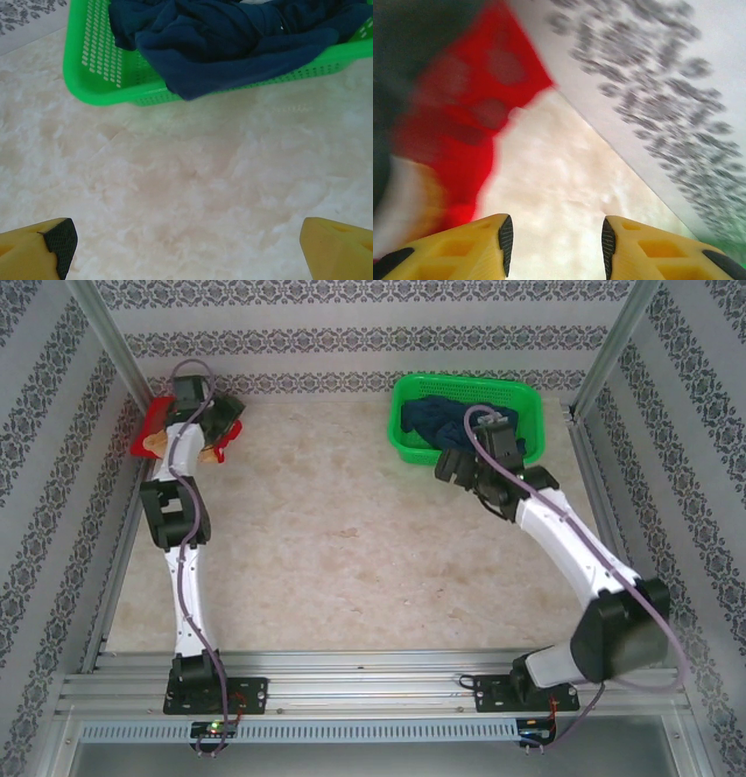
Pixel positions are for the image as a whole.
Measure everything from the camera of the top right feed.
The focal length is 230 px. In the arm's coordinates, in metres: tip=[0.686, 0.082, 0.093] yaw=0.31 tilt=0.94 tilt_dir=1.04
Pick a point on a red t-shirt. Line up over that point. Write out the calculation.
Red t-shirt: at (461, 111)
Spot straight below the gripper: (480, 206)
Offset right in the image ≈ -0.028 m
Offset up in the image ≈ 0.049 m
Image right, in the arm's axes = (cos(yaw), sin(yaw)) = (cos(0.31), sin(0.31)) = (0.952, 0.305)
Image up, in the arm's axes = (-sin(yaw), cos(yaw)) = (-0.305, 0.952)
Move = offset right · image right + offset up · image up = -0.028 · (0.952, 0.305) + 0.049 · (-0.305, 0.952) = (-0.042, 0.038) m
New position = tip + move = (0.686, 0.082) + (-0.042, 0.038) = (0.644, 0.120) m
Length of the move = √((-0.042)² + 0.038²) = 0.057 m
Lined up before moving (within 0.02 m)? 0.057 ≥ 0.02, so no
